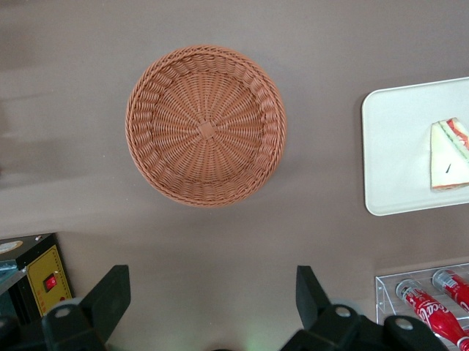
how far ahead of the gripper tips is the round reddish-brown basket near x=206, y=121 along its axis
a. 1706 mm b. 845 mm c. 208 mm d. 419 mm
d. 419 mm
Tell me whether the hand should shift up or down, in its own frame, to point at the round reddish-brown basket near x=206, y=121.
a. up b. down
a. up
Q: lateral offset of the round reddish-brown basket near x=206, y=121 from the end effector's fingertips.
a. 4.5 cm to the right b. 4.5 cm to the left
b. 4.5 cm to the left
